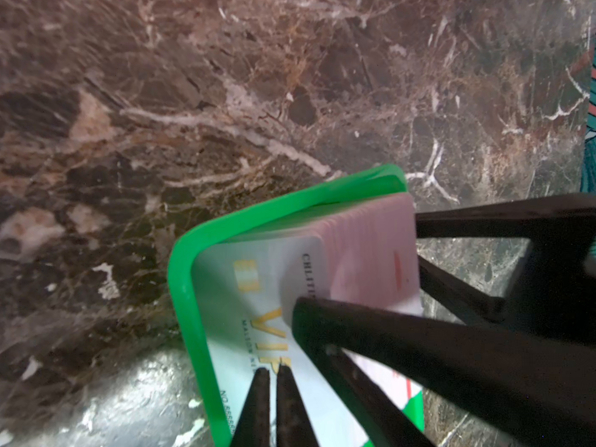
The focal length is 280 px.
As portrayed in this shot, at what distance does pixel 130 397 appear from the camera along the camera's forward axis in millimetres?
98

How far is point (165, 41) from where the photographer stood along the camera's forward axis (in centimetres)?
9.4

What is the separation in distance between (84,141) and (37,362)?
0.065 meters

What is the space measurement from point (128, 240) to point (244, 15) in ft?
0.303

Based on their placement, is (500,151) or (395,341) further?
(500,151)

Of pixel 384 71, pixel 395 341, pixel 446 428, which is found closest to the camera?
pixel 395 341

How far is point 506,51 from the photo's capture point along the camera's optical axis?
258 mm

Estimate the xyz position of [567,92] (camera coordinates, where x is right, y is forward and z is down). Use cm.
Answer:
(31.4, 36.6, -14.4)

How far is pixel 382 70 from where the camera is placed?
0.538ft

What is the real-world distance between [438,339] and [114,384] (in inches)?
4.08

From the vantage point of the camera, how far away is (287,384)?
0.083 meters

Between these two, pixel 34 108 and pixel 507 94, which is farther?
pixel 507 94

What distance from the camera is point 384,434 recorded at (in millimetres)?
81

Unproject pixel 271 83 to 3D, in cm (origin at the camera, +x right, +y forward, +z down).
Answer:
(-1.2, 12.1, -5.6)

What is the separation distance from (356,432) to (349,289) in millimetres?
53

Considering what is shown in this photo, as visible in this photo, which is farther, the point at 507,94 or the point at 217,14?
the point at 507,94

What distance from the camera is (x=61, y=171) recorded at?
79 mm

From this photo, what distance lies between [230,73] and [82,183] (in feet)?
0.214

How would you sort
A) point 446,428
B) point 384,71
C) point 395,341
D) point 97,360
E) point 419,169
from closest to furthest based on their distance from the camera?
point 395,341
point 97,360
point 384,71
point 419,169
point 446,428

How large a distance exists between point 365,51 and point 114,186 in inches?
5.44

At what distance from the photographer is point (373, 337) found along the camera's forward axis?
0.245ft

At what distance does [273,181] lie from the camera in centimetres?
12.7

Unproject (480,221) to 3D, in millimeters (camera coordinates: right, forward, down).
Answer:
(72, 121, -1)
